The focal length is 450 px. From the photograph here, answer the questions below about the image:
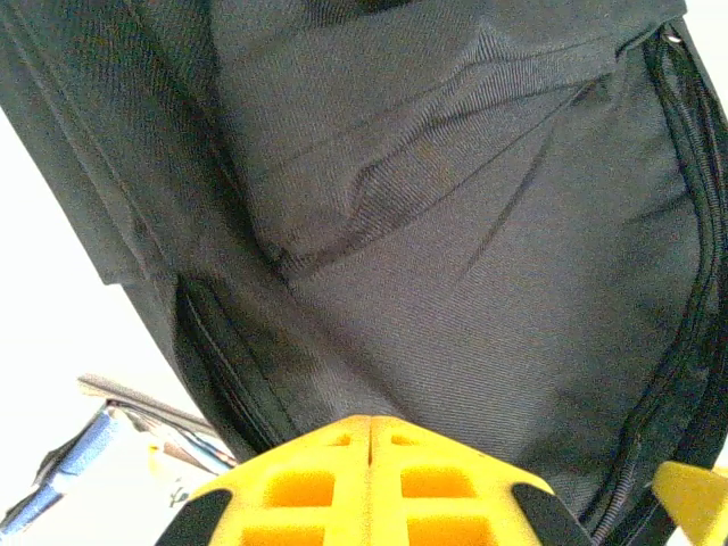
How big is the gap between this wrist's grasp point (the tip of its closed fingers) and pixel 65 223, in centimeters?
19.9

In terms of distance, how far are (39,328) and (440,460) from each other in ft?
0.72

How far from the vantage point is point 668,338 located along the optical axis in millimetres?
275

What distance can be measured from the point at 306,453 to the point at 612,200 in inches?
9.78

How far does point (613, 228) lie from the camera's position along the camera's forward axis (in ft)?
0.84

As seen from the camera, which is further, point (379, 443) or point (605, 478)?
point (605, 478)

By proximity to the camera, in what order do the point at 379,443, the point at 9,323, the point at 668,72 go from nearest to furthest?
the point at 379,443 < the point at 9,323 < the point at 668,72

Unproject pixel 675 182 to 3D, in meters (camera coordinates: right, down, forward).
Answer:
(0.191, -0.055, 0.273)

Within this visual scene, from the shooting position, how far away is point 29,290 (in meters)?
0.21

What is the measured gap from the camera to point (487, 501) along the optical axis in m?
0.06

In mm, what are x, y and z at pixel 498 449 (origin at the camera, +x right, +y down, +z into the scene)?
(64, 85, 213)

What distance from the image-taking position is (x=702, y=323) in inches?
10.77

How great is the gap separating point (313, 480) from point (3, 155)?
8.80 inches

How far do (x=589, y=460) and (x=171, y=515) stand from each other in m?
0.23

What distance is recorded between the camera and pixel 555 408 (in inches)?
9.13

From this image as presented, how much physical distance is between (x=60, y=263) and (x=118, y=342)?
4.7 centimetres

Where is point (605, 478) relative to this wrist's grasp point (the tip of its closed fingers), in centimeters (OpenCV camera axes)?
(13.1, 7.9, 15.1)

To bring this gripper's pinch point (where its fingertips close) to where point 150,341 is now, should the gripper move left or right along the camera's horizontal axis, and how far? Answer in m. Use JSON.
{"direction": "left", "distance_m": 0.113}

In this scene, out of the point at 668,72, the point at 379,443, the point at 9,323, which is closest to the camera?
the point at 379,443

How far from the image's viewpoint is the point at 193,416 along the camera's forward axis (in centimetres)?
24.4

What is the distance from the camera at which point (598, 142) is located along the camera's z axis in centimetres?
25.2

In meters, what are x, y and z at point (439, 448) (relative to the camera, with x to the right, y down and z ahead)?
(0.013, 0.030, 0.075)

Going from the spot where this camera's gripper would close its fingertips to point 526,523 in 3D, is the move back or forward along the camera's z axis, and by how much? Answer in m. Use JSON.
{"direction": "back", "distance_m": 0.038}

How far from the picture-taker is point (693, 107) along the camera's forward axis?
26.4 cm

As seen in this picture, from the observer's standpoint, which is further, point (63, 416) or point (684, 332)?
point (684, 332)

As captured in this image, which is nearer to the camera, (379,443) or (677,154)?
(379,443)

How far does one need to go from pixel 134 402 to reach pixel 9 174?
4.85 inches
